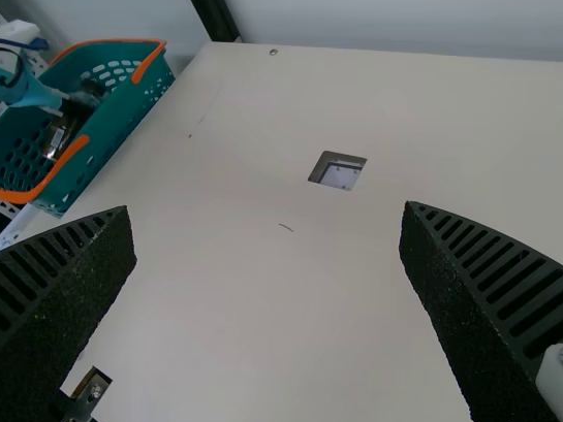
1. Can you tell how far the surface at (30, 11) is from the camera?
1164 mm
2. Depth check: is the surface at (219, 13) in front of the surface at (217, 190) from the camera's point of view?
no
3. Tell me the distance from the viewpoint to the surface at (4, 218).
1246 mm
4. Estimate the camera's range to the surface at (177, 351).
448 mm
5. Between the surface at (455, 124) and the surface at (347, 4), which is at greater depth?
the surface at (347, 4)
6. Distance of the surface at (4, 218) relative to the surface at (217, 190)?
1018 mm
